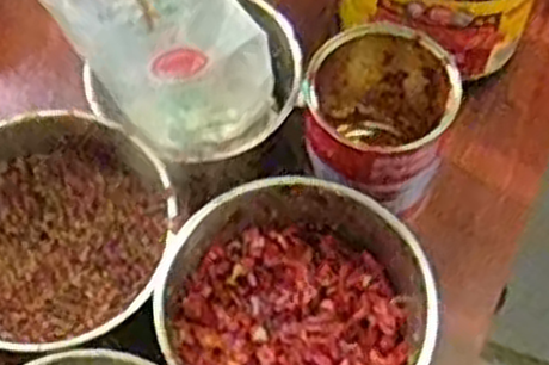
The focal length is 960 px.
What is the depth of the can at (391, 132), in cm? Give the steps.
Edges: (401, 26), (401, 218)
Real size ≈ 14.0 cm
Apparent size = 218 - 26 = 192 px
Distance from the camera = focal length × real size / apparent size = 960 × 14.0 / 192 = 70.0 cm
